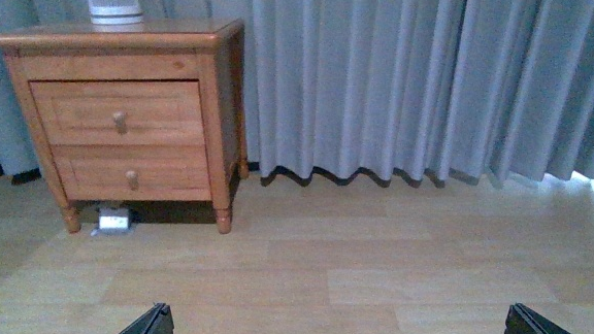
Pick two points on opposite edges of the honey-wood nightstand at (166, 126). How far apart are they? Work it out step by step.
Actual size ≈ 49.9 cm
Opposite edges: (31, 132), (243, 124)
Apparent size = √((243 − 31)² + (132 − 124)²) = 212 px
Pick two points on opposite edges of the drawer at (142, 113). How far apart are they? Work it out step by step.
Actual size ≈ 34.9 cm
Opposite edges: (39, 113), (200, 113)
Apparent size = 200 − 39 = 161 px
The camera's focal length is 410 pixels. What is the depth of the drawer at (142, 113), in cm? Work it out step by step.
Distance = focal length × actual size / apparent size = 410 × 34.9 / 161 = 88.9 cm
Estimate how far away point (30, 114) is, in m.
0.88
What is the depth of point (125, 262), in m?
1.00
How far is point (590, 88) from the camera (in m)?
0.96
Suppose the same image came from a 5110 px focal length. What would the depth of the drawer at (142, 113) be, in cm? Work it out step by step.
Distance = focal length × actual size / apparent size = 5110 × 34.9 / 161 = 1107.7 cm
